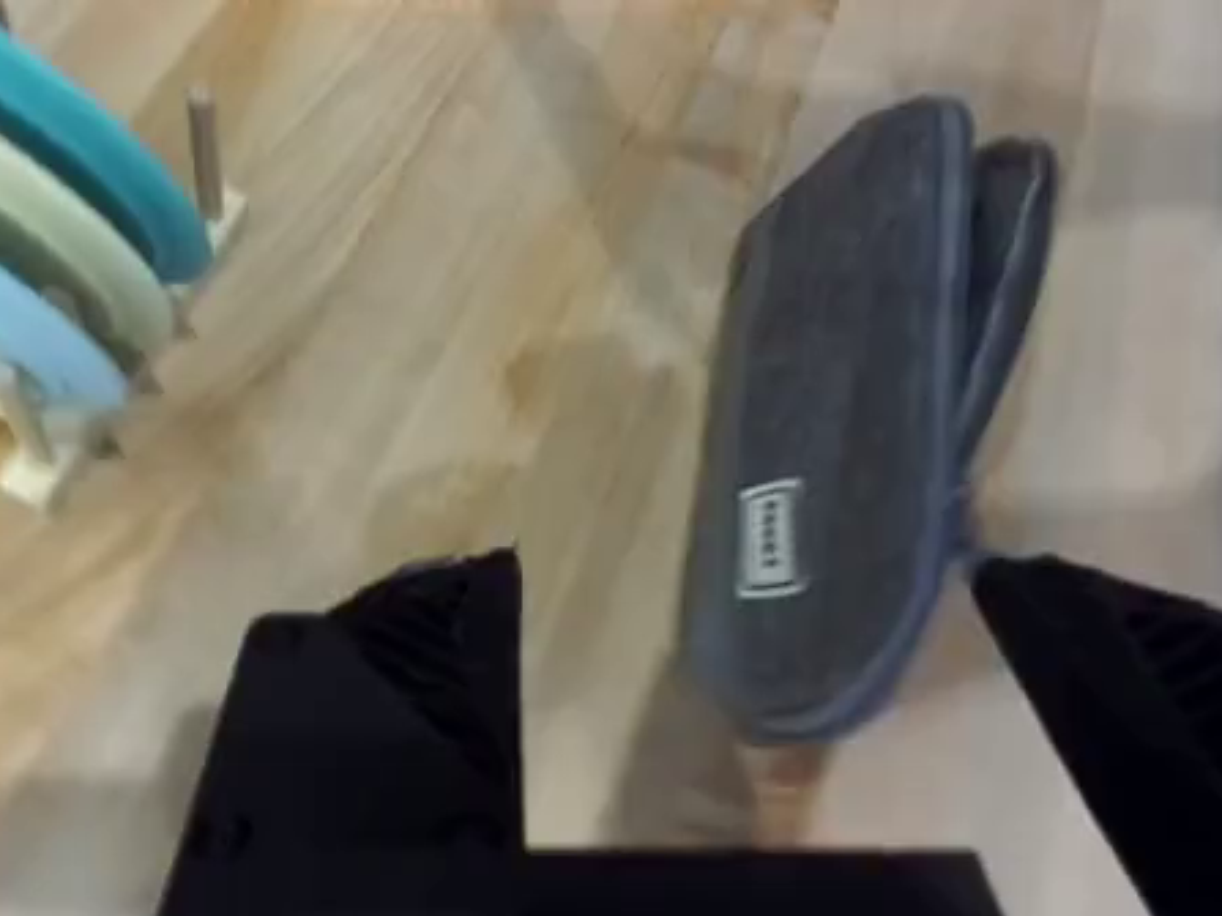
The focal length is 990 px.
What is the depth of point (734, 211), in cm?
41.5
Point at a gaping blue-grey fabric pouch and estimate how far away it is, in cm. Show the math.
Location: (895, 250)
Opposite edges: (741, 729), (942, 98)
Size in the image = sqrt((942 - 741)^2 + (729 - 98)^2) = 662 px
Physical size ≈ 23.2 cm
Depth = focal length * physical size / size in the image = 990 * 23.2 / 662 = 34.7 cm
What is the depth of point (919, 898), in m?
0.09
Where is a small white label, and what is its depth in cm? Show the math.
Location: (772, 578)
Opposite edges: (772, 482), (772, 597)
Size in the image = 597 - 482 = 115 px
Physical size ≈ 3.6 cm
Depth = focal length * physical size / size in the image = 990 * 3.6 / 115 = 31.0 cm
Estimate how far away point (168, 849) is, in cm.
27.9
